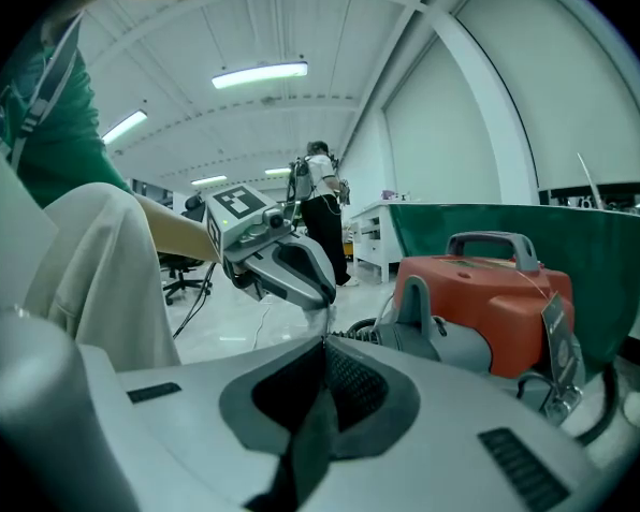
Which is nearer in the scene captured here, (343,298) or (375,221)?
(343,298)

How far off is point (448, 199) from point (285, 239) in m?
1.713

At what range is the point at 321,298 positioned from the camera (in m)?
0.158

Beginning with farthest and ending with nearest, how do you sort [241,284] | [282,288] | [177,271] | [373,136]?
[373,136] > [177,271] > [241,284] > [282,288]

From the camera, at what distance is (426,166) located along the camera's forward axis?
1.452 m

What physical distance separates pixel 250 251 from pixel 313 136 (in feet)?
13.707

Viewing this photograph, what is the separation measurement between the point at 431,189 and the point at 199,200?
103.14 inches

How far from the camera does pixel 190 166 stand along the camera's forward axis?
3.537 meters

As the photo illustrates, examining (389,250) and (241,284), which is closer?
(241,284)

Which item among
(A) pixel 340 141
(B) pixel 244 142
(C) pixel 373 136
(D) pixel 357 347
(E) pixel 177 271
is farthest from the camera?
(A) pixel 340 141

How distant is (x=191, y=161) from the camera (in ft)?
10.857

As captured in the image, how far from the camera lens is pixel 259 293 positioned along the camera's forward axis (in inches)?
9.41

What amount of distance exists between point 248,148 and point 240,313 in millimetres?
4082

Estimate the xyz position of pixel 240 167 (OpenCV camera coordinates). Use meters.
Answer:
(-2.314, -2.528, 4.093)

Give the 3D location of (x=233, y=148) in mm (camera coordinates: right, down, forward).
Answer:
(-2126, -2613, 3292)

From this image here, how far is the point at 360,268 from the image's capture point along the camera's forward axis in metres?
2.262

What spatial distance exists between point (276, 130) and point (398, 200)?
117.92 inches

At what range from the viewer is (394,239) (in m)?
1.481

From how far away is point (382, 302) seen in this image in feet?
3.482

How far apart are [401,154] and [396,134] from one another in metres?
0.332

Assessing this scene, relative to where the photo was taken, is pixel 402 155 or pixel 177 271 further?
pixel 402 155

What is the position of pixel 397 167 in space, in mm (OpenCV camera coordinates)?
(1101, -1264, 2004)

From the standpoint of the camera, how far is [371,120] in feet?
7.180
